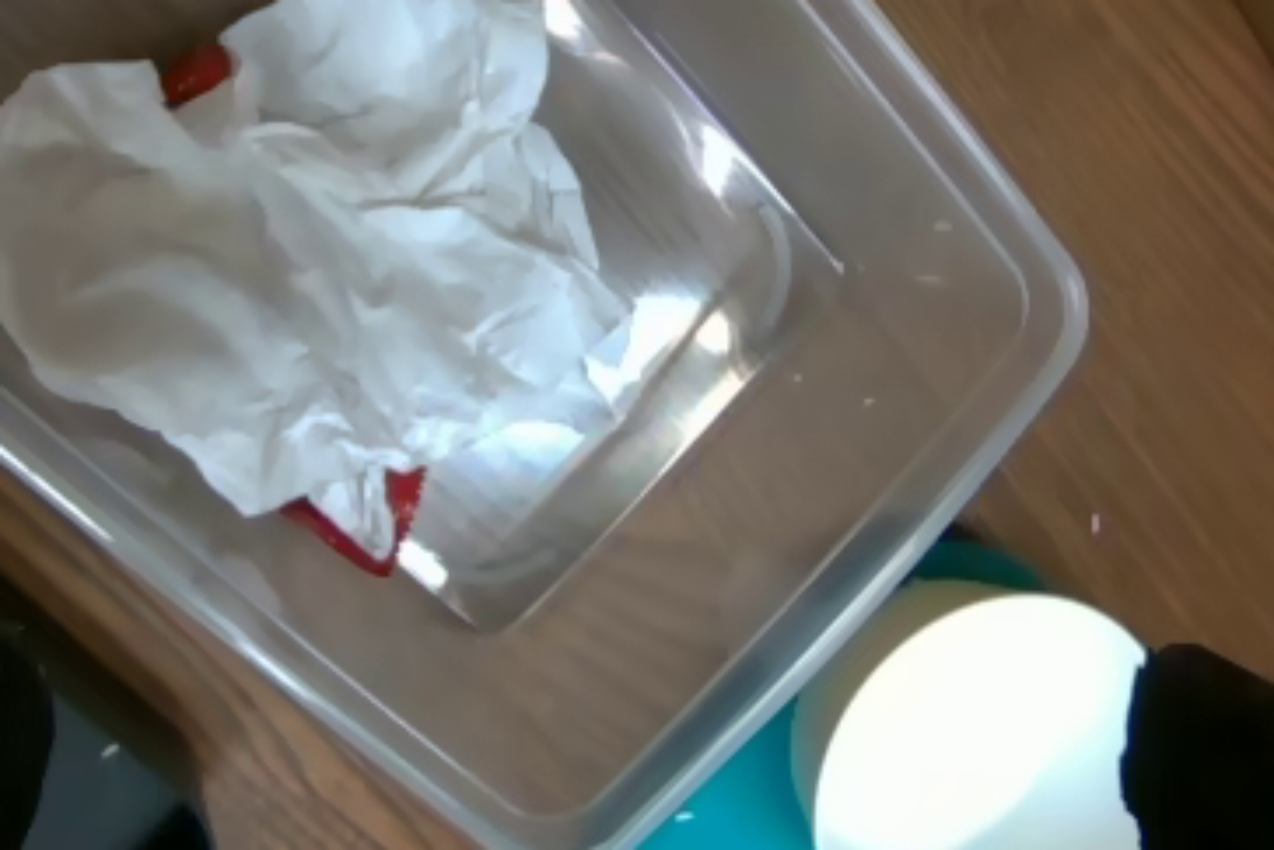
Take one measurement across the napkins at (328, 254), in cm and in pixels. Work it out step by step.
Physical size ≈ 12.1 cm
Opposite edges: (105, 410), (533, 112)
Apparent size = sqrt((533 - 105)^2 + (410 - 112)^2) = 522 px
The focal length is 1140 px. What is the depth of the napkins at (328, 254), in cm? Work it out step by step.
Distance from the camera = focal length * physical size / apparent size = 1140 * 12.1 / 522 = 26.4 cm
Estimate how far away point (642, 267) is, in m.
0.343
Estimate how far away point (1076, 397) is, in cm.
38.7
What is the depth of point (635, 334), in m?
0.344
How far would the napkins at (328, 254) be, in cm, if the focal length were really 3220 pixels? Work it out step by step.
Distance from the camera = focal length * physical size / apparent size = 3220 * 12.1 / 522 = 74.6 cm
